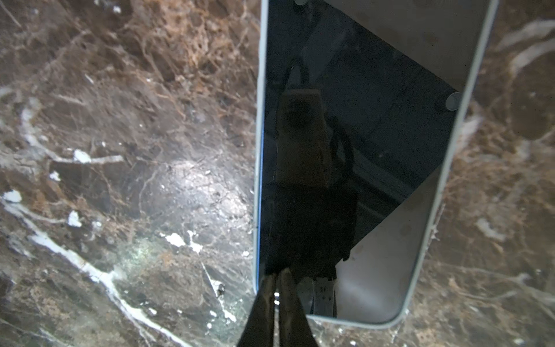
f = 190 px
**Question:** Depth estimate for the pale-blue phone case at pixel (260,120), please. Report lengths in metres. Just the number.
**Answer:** 0.088

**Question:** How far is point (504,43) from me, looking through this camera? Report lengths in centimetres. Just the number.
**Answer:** 7.1

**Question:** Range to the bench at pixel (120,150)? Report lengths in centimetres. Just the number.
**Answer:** 10.0

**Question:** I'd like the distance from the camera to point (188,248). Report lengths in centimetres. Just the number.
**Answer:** 11.1

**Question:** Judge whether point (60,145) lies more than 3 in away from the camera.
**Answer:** yep

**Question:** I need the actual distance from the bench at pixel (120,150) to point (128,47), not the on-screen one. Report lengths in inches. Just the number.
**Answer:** 1.8

